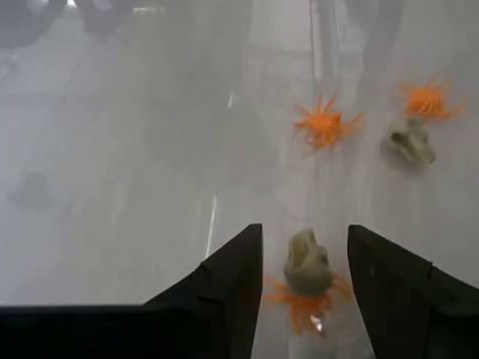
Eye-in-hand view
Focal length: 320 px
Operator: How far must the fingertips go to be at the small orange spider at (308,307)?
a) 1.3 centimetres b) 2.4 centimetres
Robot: b) 2.4 centimetres
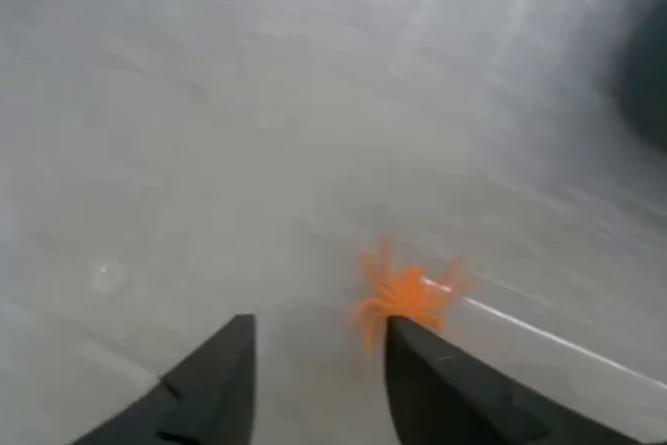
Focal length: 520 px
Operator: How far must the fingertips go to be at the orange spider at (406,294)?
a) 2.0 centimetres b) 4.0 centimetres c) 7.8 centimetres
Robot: b) 4.0 centimetres
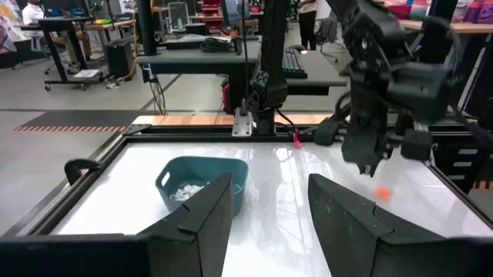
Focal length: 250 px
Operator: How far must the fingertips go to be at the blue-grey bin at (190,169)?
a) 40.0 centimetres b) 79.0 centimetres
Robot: a) 40.0 centimetres
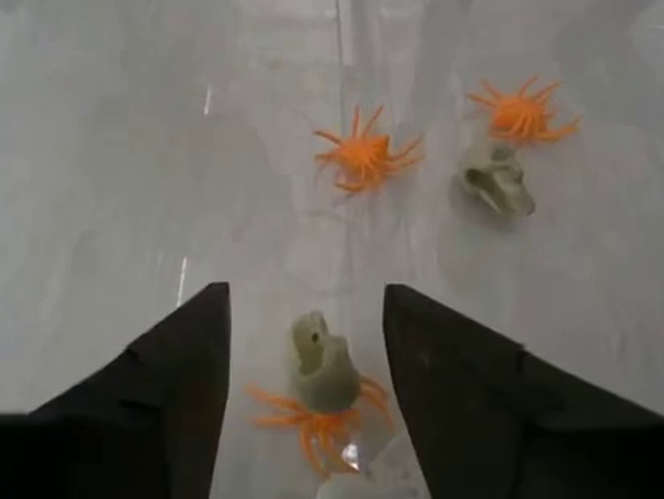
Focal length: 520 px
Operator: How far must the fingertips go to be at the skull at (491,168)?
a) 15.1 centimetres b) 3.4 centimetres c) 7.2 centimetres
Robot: c) 7.2 centimetres
